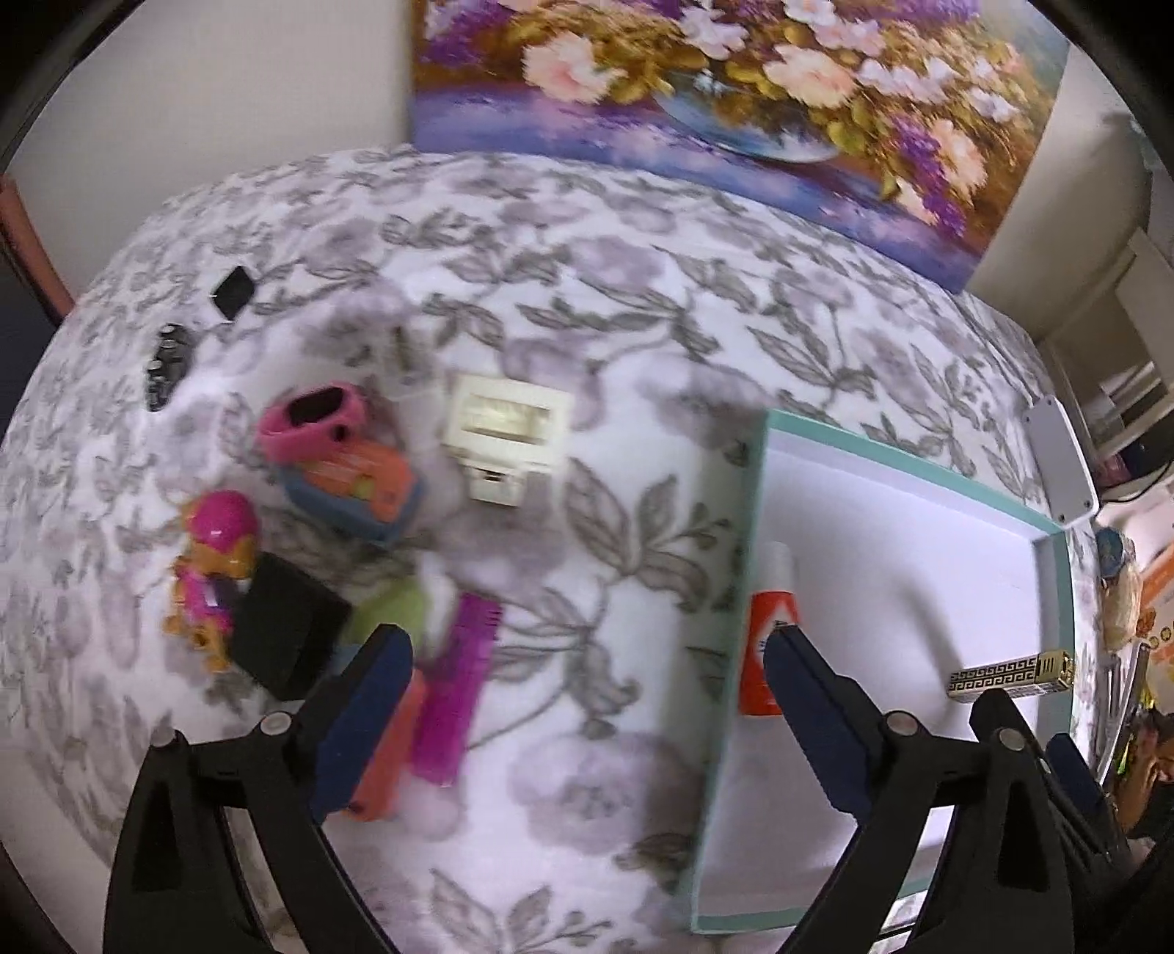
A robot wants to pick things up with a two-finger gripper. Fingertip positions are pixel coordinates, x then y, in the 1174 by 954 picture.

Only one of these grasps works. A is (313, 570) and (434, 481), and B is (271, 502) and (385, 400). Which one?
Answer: B

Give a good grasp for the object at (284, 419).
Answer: [[275, 515], [400, 414]]

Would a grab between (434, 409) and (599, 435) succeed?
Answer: Yes

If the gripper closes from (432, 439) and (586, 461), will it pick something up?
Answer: Yes

